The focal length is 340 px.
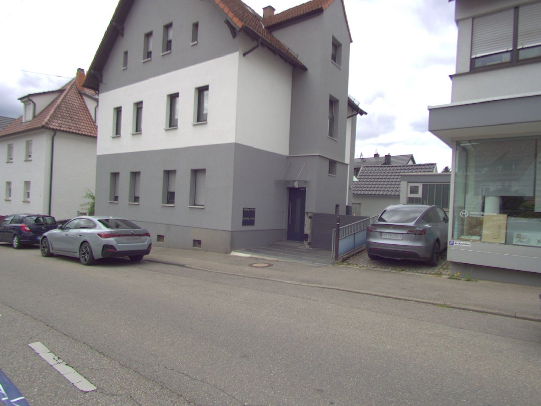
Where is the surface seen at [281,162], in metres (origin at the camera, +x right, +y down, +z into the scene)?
(0.48, -1.73, 14.79)

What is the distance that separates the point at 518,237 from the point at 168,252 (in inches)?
441

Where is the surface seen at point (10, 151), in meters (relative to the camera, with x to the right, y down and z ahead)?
(-20.79, -4.04, 26.21)

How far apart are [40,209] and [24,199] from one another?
3.21 meters

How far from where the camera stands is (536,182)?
7861mm

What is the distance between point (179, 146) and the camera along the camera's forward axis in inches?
550

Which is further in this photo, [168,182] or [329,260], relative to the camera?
[168,182]

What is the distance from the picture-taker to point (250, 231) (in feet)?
43.0

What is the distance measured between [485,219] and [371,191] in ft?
48.9

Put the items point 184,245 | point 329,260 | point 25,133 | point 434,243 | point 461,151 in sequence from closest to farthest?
point 434,243, point 461,151, point 329,260, point 184,245, point 25,133

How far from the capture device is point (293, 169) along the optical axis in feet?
49.0

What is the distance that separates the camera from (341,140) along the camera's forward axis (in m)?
16.5

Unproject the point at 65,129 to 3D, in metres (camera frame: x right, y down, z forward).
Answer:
(-14.20, -4.92, 22.76)

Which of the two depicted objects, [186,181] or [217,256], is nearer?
[217,256]

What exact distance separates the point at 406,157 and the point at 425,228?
45059mm

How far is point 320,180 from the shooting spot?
14.5 metres

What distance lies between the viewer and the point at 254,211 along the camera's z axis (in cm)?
1311

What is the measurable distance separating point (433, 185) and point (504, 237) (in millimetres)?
6962

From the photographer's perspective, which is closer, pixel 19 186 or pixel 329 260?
pixel 329 260

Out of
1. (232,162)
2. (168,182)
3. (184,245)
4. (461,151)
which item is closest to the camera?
(461,151)

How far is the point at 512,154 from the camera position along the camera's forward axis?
8.16 metres

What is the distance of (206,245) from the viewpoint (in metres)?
12.9

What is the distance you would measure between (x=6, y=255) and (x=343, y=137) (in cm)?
1477
